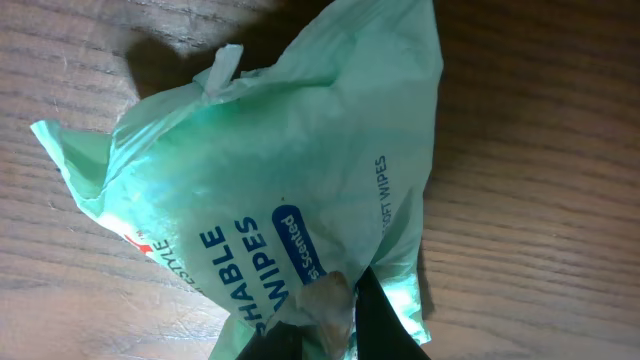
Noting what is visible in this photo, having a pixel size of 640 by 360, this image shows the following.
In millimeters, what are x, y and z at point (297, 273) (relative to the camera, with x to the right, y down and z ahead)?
(-4, 22, 73)

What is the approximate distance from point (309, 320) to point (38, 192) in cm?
8.8

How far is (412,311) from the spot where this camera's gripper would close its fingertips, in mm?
39

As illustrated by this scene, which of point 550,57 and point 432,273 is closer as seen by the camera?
point 550,57

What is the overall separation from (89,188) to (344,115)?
0.057m

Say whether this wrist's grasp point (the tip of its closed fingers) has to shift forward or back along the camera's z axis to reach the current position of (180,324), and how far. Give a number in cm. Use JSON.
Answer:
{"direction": "forward", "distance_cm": 3.7}

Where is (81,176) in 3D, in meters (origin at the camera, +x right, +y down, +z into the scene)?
(-0.051, 0.000, 0.069)

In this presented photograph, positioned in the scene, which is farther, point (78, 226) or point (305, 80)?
point (78, 226)

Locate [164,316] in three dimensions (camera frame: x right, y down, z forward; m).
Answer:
(-0.061, 0.055, 0.129)

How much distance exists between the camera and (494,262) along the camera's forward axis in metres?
0.107

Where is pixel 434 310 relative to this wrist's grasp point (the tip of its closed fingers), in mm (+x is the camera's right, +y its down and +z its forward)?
(45, 15, 28)

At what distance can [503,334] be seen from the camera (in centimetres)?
13.1

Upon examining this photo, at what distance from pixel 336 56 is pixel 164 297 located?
0.109 metres

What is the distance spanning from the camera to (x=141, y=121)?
6.6cm

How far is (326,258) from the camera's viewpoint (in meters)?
0.075

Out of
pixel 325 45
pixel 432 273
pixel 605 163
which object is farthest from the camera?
pixel 432 273

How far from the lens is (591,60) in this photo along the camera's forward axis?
70 mm

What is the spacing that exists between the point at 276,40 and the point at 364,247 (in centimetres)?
5.1

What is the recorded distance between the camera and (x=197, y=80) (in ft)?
0.231

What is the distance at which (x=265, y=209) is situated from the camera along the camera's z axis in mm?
68

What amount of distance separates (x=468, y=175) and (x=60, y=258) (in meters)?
0.134

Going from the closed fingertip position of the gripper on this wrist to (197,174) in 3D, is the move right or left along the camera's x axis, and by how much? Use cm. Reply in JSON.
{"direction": "left", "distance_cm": 2.3}

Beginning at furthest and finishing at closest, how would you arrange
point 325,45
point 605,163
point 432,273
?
1. point 432,273
2. point 605,163
3. point 325,45

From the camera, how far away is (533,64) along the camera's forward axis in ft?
0.232

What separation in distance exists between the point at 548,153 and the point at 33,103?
0.425 feet

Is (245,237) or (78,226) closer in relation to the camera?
(245,237)

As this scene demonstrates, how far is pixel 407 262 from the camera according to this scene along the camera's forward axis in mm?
96
